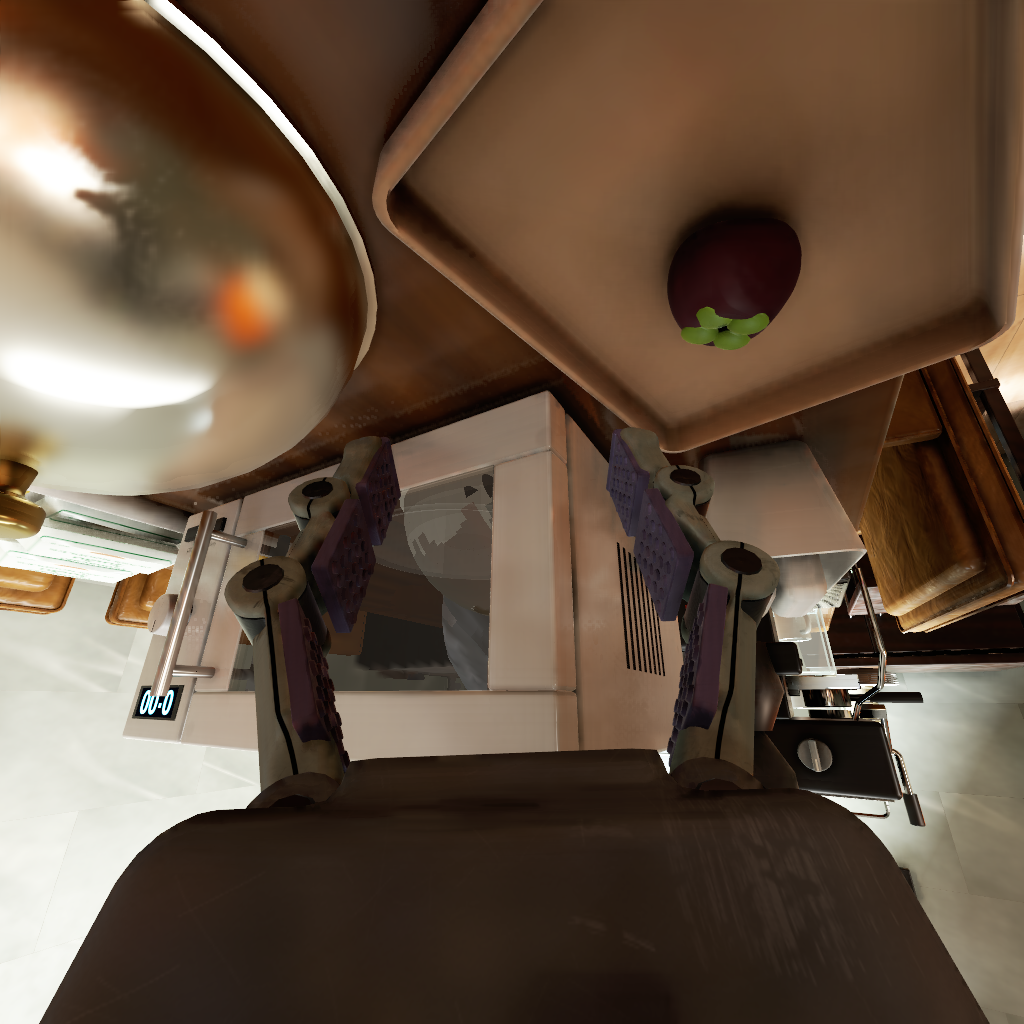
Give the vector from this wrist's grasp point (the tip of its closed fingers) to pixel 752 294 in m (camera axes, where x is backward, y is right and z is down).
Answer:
(-0.054, 0.105, -0.084)

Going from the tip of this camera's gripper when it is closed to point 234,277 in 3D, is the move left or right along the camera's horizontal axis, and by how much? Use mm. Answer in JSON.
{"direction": "left", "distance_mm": 103}

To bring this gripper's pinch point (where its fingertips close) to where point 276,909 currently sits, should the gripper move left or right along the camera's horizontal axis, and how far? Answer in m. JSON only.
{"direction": "left", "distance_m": 0.018}

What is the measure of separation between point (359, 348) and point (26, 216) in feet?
0.478

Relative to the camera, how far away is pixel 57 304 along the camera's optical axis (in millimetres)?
148

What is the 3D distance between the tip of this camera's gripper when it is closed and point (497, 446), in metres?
0.187

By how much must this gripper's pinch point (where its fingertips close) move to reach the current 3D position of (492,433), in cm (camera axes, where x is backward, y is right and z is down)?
(-19.0, -1.1, -4.9)

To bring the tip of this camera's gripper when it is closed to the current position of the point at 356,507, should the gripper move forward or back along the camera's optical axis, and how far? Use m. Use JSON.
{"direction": "back", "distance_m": 0.026}

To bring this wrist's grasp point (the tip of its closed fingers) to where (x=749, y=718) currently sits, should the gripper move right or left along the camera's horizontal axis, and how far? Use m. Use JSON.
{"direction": "right", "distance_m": 0.042}

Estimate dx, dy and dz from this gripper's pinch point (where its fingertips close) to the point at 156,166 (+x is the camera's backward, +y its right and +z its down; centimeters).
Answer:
(-1.0, -11.4, -10.6)

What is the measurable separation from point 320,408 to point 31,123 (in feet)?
0.457

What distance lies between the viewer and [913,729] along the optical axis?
175.4 centimetres

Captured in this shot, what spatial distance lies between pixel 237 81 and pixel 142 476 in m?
0.165

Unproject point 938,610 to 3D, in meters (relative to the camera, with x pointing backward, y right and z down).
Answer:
(-0.799, 0.747, 0.173)

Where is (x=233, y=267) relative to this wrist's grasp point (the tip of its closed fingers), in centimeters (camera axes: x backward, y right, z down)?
(-3.3, -10.3, -8.5)

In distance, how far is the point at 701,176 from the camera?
0.197m

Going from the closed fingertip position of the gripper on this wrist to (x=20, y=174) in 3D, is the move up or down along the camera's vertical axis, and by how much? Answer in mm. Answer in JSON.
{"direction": "up", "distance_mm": 91}

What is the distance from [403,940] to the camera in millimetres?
38

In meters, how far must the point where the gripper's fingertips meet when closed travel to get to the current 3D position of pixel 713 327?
0.144

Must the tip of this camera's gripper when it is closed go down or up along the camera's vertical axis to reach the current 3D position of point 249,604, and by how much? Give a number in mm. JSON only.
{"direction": "down", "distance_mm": 26}
